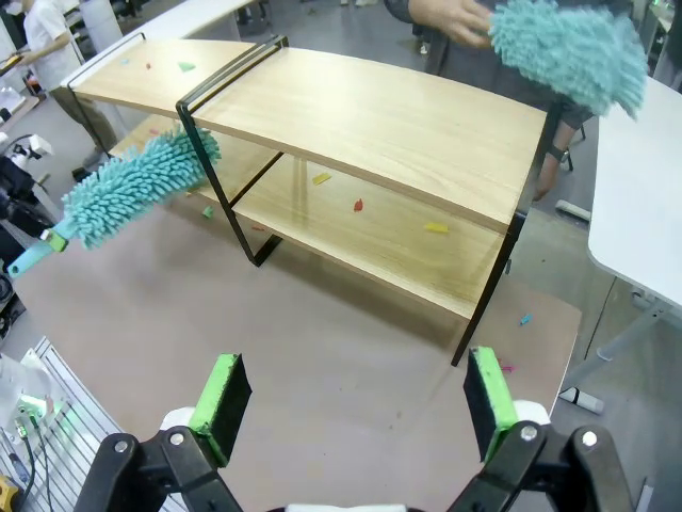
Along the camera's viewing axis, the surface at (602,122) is 865 millimeters out.
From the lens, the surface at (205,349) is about 583 millimeters away.
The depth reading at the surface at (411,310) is 584 millimeters.
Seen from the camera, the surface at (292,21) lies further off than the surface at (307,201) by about 2487 millimeters.
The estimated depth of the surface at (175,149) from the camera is 524 millimeters.
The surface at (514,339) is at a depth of 544 millimeters.
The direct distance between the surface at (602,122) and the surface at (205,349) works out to 1142 millimeters.
